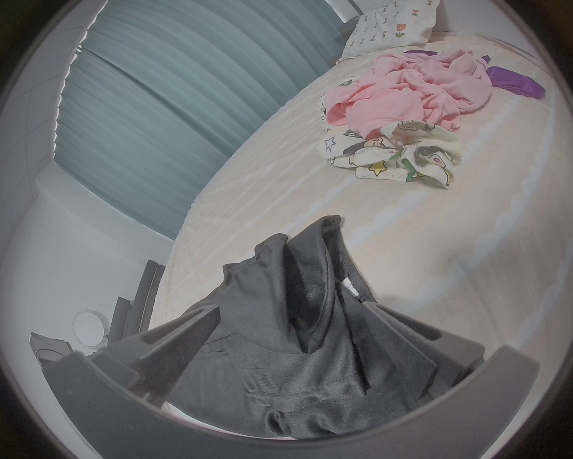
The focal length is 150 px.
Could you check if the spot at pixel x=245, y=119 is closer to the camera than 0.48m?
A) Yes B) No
B
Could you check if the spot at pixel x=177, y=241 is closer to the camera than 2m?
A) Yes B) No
A
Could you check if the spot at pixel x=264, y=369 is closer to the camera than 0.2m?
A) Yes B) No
A
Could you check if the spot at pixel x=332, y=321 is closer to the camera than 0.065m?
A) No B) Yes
A
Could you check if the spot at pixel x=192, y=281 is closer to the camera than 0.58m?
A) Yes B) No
A
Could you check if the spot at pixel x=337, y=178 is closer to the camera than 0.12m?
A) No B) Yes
A
